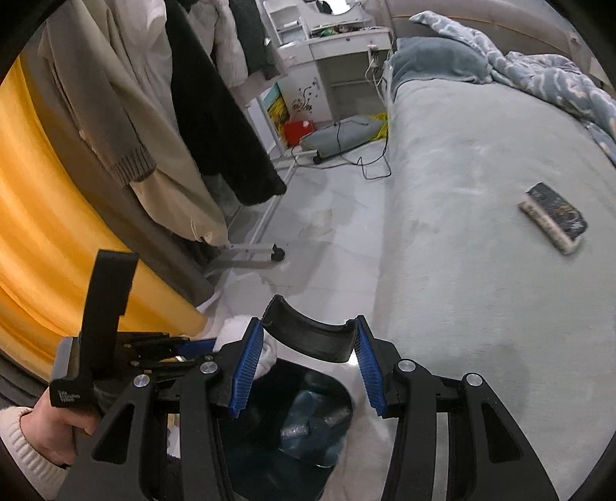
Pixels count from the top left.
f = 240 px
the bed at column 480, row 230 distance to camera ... 16 cm
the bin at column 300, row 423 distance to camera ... 44 cm
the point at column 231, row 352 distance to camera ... 9 cm
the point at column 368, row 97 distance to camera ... 134 cm
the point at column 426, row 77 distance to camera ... 55 cm
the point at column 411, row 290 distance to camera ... 18 cm
